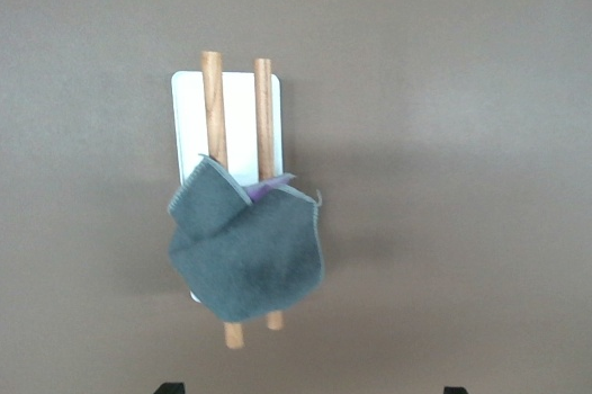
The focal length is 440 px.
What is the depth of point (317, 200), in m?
0.503
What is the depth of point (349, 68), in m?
0.475
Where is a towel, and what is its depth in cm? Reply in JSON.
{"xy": [245, 252], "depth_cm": 35.6}
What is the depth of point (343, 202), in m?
0.511
